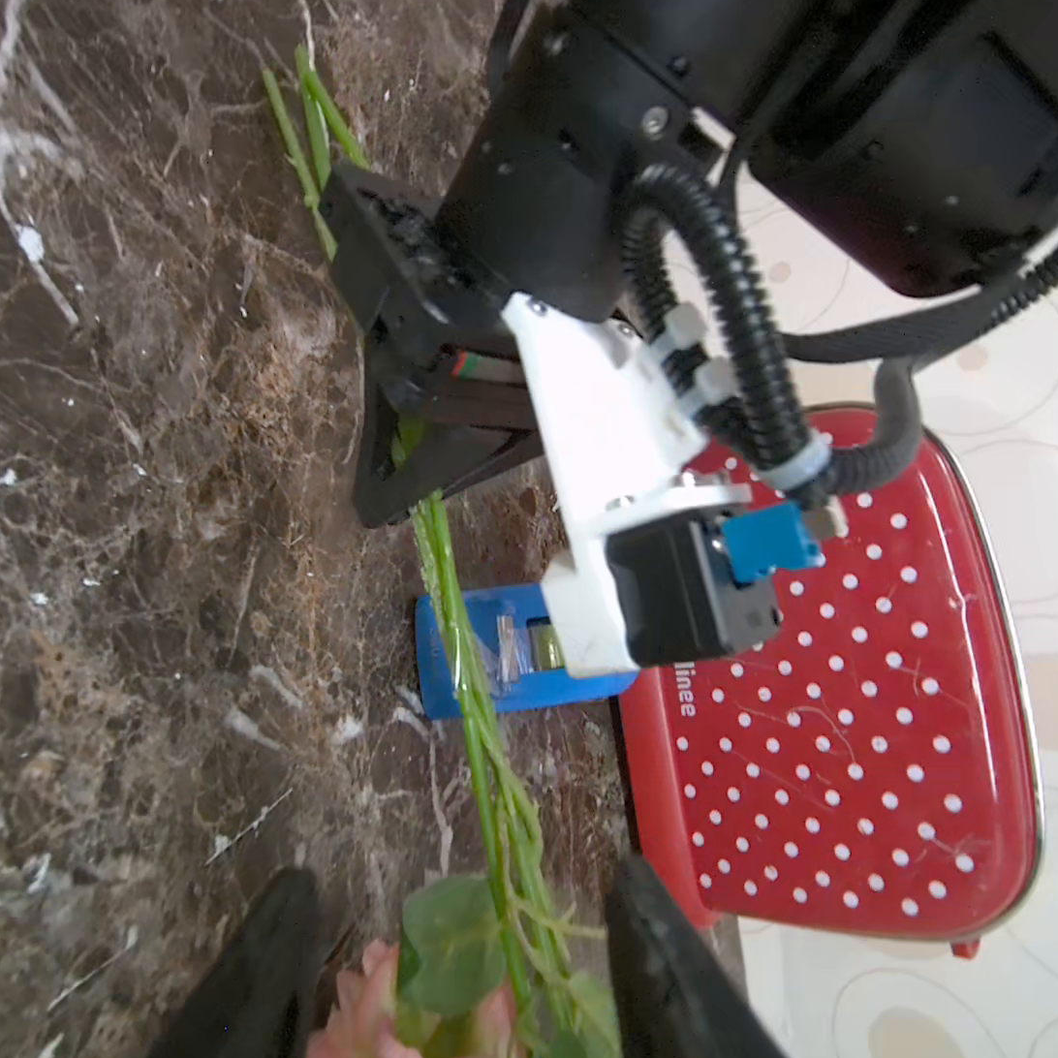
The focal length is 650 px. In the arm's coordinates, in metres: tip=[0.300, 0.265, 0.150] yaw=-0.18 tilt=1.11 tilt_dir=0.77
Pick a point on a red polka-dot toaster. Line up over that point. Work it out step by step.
Red polka-dot toaster: pixel (842, 712)
Where the gripper would land: (85, 835)
Gap right in the image ≈ 0.284 m
Gap up in the image ≈ 0.046 m
Image right, in the arm's axes = (cos(yaw), sin(yaw)) = (cos(-0.18), sin(-0.18)) = (0.984, -0.179)
Image up, in the arm's axes = (-sin(yaw), cos(yaw)) = (0.179, 0.984)
Move = gap right × image right + gap up × image up = 0.284 × (0.984, -0.179) + 0.046 × (0.179, 0.984) = (0.288, -0.006) m
Goal = tip + move = (0.300, 0.265) + (0.288, -0.006) = (0.588, 0.259) m
Length of the move = √(0.288² + (-0.006)²) = 0.288 m
Lined up already (within 0.02 m)? 0.288 ≥ 0.02, so no
